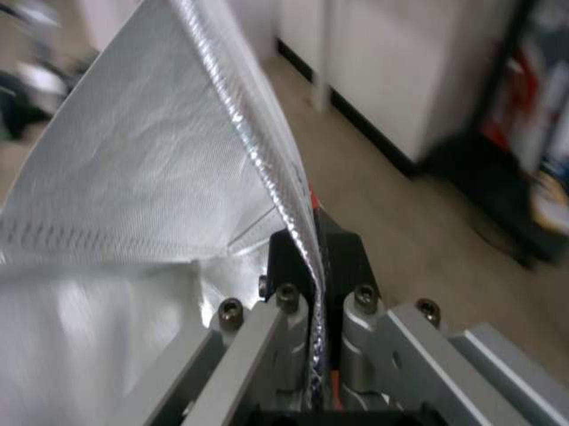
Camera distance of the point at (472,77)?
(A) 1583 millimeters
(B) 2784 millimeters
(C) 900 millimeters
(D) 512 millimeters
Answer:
(C)
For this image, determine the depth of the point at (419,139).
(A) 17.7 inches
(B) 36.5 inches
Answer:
(B)
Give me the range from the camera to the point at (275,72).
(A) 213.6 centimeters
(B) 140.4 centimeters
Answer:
(B)
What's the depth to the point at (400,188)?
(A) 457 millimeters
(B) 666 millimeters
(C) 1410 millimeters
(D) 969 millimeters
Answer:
(D)
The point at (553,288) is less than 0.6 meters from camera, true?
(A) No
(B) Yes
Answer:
(A)
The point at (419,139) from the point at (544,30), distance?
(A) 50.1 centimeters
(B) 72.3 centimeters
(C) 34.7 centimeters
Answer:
(C)
